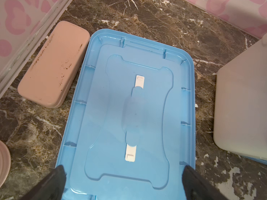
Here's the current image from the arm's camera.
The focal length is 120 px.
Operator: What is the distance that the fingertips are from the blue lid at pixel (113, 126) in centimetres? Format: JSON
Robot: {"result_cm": 14}
